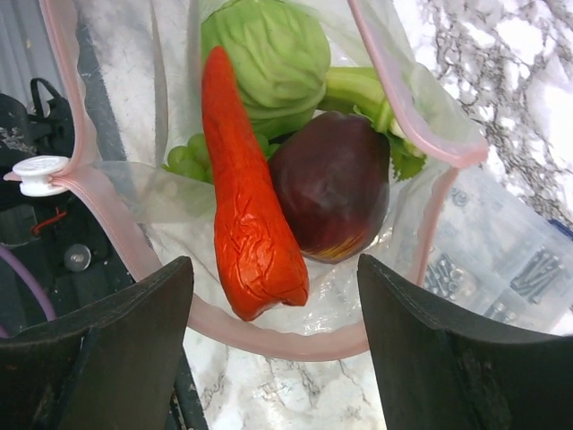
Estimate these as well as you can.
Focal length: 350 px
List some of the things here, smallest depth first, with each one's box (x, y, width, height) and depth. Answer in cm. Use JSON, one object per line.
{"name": "red chili pepper", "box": [201, 47, 108, 274], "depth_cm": 13.8}
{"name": "purple eggplant", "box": [269, 111, 120, 152], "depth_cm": 16.1}
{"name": "green cabbage", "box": [201, 0, 129, 139], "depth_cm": 20.0}
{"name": "green grape bunch", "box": [163, 133, 116, 52], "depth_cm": 21.1}
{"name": "metal screw", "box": [529, 266, 32, 19], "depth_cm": 31.9}
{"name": "metal screw", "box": [528, 280, 24, 25], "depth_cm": 32.2}
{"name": "metal screw", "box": [517, 247, 34, 33], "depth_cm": 32.3}
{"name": "clear plastic box", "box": [423, 168, 150, 164], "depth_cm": 34.1}
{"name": "metal screw", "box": [437, 260, 12, 20], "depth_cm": 34.6}

